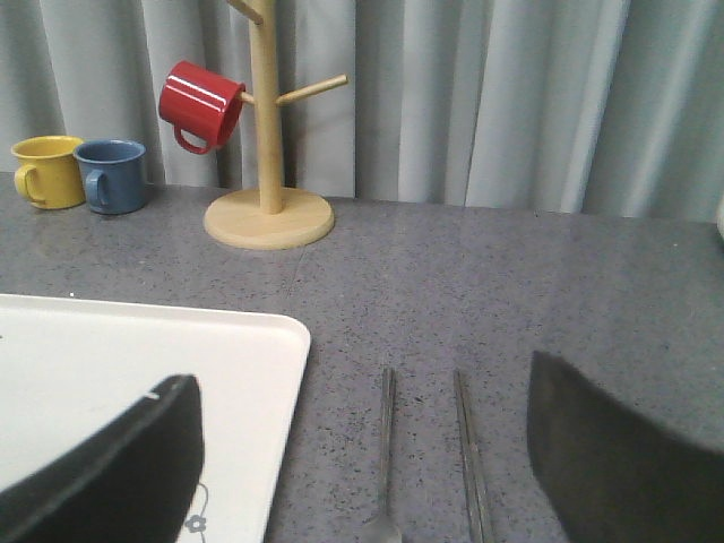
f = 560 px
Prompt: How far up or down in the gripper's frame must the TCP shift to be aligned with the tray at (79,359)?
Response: down: 15.2 cm

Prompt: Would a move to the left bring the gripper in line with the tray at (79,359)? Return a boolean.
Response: true

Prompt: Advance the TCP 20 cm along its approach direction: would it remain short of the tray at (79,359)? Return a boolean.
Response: true

